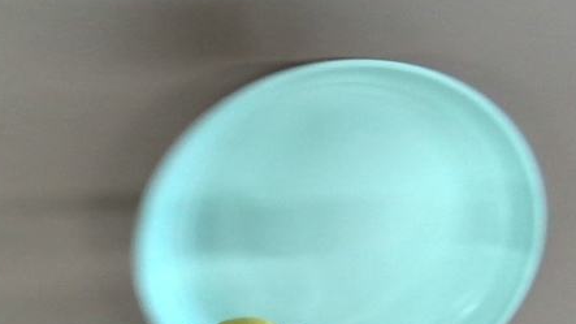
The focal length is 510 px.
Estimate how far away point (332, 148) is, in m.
0.240
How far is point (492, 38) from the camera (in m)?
0.232
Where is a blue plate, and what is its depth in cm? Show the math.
Location: (355, 202)
Edges: (159, 169), (532, 278)
Apparent size = √((532 − 159)² + (278 − 169)²) = 389 px
Actual size ≈ 19.4 cm
Depth = focal length × actual size ÷ apparent size = 510 × 19.4 ÷ 389 = 25.4 cm
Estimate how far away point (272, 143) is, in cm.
23.6
